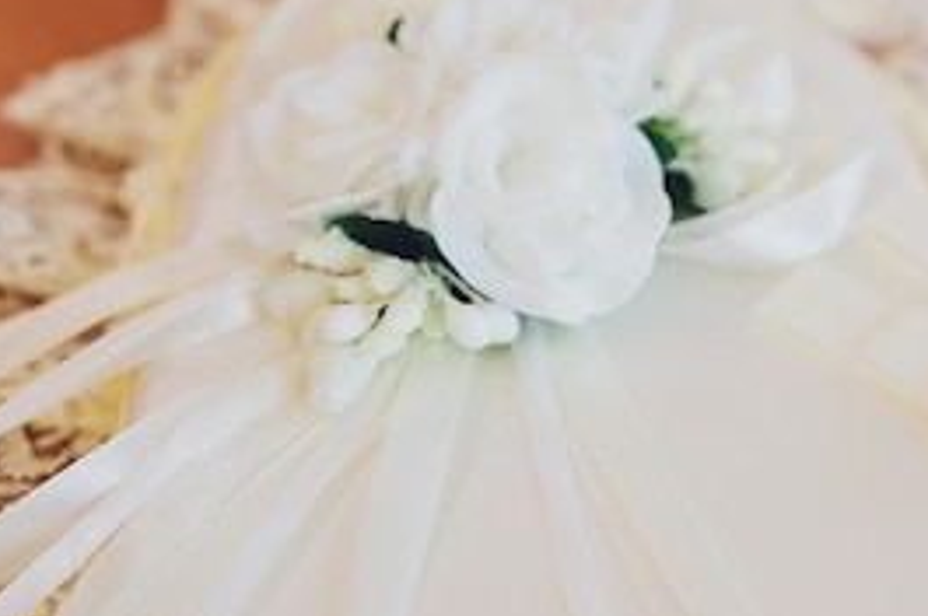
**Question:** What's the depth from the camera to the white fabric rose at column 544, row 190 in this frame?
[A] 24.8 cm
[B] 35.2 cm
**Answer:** B

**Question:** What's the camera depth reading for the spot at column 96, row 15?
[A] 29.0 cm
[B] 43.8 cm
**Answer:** B

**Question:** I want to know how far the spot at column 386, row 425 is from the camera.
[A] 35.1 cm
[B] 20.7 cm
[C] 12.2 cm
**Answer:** A

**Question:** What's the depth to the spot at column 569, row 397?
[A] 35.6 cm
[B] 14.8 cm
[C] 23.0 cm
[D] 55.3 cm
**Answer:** A

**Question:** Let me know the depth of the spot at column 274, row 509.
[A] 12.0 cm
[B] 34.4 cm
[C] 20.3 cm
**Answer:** B

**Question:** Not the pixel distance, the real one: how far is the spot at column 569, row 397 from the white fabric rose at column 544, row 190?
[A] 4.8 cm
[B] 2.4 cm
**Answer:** B

